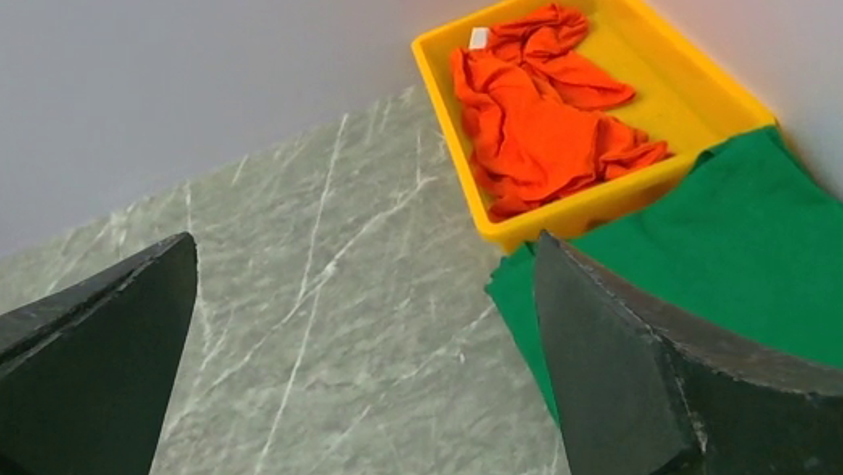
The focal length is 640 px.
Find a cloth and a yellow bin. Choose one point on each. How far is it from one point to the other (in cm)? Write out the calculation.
Cloth: pixel (535, 97), depth ≈ 65.1 cm
Yellow bin: pixel (688, 102), depth ≈ 61.0 cm
Difference across the image ≈ 14.0 cm
Depth difference = 65.1 - 61.0 = 4.1 cm
Total distance = √(difference across the image² + depth difference²) = √(14.0² + 4.1²) = 14.6 cm
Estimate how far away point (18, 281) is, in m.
0.858
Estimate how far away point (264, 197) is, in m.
0.784
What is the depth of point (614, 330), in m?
0.095
